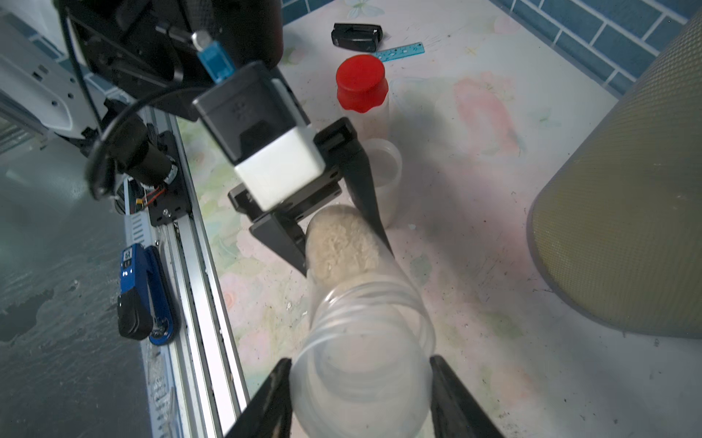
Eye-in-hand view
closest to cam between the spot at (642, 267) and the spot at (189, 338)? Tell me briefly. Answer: The spot at (642, 267), I think.
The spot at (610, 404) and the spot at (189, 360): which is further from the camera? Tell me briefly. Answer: the spot at (189, 360)
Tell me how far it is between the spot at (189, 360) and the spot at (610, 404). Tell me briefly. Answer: About 21.1 in, straight-line.
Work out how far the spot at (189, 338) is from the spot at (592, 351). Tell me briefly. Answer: It's about 21.3 in.
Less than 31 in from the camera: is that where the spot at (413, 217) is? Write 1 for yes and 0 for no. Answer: 1
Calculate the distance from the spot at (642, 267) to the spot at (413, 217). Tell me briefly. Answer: Around 9.4 in.
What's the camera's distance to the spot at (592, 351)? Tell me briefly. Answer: I'd say 11.8 in.
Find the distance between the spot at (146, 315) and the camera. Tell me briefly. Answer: Roughly 13.3 in from the viewpoint.
